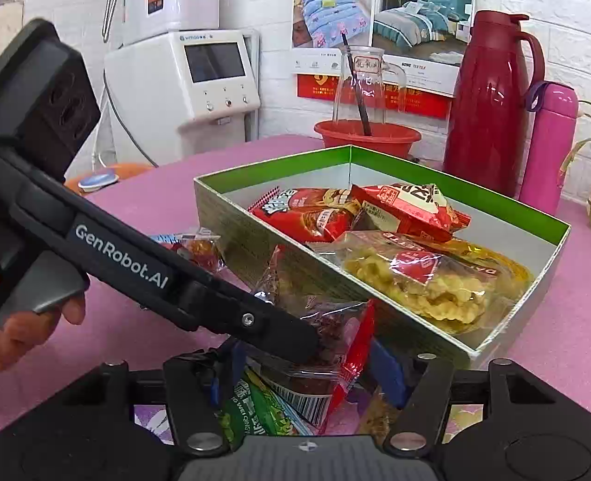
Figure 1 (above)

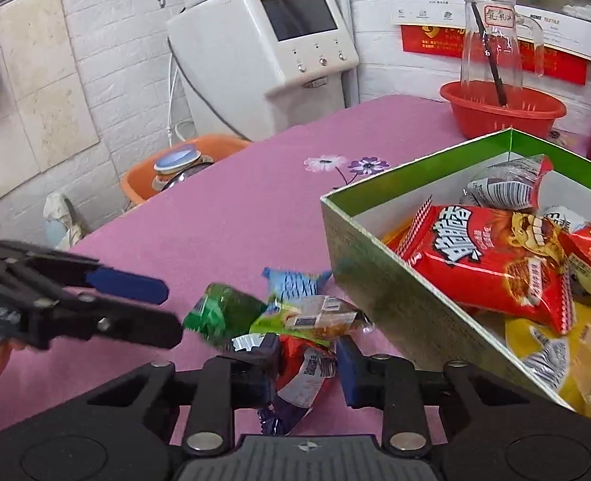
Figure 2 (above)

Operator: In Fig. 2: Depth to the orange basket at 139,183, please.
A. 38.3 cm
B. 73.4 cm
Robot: B
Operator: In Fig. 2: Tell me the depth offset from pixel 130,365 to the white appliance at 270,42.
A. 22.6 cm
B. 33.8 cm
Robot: B
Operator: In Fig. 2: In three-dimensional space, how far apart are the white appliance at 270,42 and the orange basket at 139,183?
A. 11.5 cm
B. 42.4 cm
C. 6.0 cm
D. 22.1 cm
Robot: B
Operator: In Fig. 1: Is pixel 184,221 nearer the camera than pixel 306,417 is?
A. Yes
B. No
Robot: B
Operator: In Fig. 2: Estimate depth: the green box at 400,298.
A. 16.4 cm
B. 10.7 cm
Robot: A
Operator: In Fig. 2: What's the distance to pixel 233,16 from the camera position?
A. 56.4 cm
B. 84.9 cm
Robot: A
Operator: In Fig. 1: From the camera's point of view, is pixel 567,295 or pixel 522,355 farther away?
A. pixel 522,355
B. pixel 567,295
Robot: B
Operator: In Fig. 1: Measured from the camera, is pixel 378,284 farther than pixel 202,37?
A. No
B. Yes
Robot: A
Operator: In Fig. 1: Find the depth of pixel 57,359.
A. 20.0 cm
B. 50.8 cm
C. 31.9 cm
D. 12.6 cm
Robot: A
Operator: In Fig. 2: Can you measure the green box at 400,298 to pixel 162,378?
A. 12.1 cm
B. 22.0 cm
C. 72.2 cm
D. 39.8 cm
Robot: A
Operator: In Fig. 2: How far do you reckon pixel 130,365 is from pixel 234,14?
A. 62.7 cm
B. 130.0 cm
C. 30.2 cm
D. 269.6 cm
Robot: A
